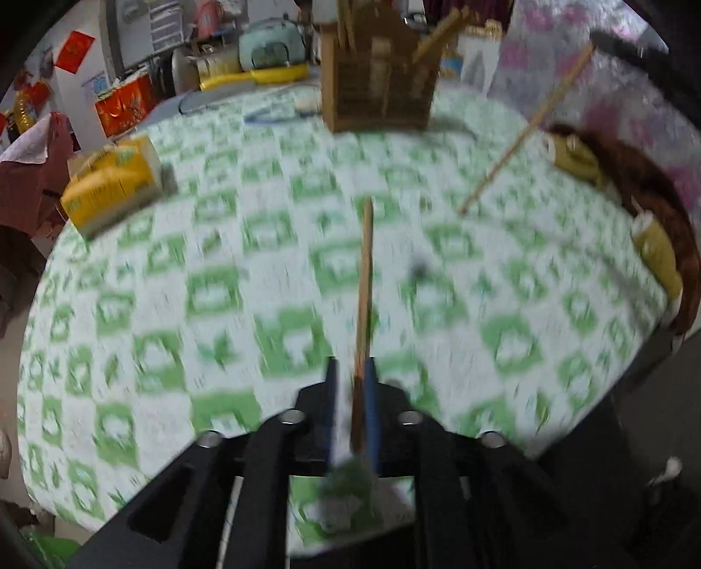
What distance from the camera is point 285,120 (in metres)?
0.319

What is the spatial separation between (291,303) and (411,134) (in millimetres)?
297

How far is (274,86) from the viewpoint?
0.466m

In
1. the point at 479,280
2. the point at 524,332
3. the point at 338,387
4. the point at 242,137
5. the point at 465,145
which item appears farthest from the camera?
the point at 465,145

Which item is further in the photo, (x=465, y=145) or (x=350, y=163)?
(x=465, y=145)

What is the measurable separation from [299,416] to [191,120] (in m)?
0.534

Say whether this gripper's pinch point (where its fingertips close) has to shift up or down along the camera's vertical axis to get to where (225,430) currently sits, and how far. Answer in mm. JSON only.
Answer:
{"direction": "down", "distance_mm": 38}

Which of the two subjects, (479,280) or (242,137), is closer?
(479,280)

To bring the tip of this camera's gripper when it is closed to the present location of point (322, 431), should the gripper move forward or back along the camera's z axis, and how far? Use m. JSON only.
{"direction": "back", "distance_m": 0.059}

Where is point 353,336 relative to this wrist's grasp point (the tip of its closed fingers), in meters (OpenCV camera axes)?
(0.001, -0.012, 0.029)

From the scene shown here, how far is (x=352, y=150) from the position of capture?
0.275m

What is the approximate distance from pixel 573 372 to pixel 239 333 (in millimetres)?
239

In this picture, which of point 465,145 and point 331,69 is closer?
point 331,69

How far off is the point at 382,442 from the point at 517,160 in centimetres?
42.3

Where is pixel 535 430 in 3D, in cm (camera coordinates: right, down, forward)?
(11.6, 8.5, 12.7)

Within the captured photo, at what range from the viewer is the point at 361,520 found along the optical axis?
0.102 m

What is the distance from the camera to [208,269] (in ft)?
0.586

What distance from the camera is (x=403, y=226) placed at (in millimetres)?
212

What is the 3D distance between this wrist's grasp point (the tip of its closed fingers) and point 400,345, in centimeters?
4.1

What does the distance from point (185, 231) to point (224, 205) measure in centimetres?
4.4

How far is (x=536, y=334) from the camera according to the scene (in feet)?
0.540

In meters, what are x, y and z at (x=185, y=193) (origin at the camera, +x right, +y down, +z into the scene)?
(-0.175, -0.109, 0.227)

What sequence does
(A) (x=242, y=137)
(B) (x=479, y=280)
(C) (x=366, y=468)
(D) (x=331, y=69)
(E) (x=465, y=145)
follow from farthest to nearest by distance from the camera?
(E) (x=465, y=145)
(A) (x=242, y=137)
(D) (x=331, y=69)
(B) (x=479, y=280)
(C) (x=366, y=468)

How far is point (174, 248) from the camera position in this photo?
7.42 inches

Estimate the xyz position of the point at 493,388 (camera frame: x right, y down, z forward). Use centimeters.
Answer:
(8.7, 5.6, 14.4)

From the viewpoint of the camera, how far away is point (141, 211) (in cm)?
21.5

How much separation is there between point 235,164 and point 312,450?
0.295m
